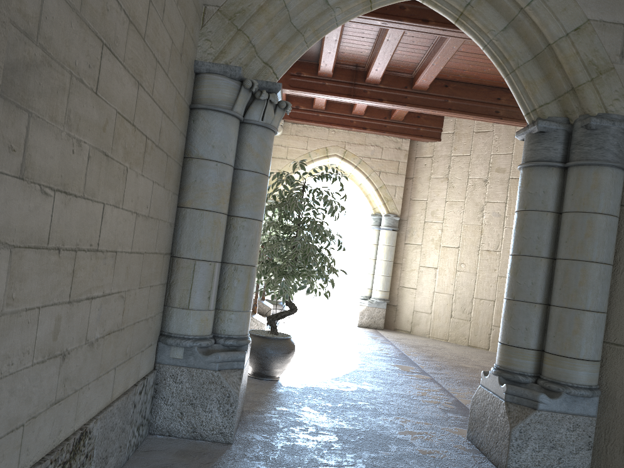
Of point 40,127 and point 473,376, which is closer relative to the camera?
point 40,127

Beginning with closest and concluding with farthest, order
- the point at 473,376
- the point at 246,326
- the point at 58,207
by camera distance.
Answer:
1. the point at 58,207
2. the point at 246,326
3. the point at 473,376

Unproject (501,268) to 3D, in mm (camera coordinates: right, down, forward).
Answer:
(2568, 474, 7533)

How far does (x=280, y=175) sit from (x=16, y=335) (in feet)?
9.95

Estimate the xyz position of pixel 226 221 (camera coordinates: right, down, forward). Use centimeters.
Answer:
(-42, -6, 274)

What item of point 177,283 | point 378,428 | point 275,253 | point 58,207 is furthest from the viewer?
point 275,253

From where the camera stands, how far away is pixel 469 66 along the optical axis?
21.1 feet

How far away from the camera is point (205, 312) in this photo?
259 centimetres

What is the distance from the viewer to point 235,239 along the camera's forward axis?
2728 mm

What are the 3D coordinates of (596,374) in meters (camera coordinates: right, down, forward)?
(1.36, 0.67, 2.63)

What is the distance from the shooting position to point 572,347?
8.58ft

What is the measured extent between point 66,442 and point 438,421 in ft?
8.10

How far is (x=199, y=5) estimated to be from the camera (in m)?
2.57

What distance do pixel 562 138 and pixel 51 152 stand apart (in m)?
2.42

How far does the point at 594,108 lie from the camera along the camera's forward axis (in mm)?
2686

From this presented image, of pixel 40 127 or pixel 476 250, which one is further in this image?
pixel 476 250

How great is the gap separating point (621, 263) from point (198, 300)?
6.75 feet

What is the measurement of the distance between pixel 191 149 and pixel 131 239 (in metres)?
0.77

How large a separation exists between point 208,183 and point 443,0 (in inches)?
59.9

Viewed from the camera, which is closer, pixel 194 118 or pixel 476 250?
pixel 194 118

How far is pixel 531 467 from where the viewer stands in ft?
8.43

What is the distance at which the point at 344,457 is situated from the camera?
2.54m

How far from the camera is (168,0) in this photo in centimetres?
204
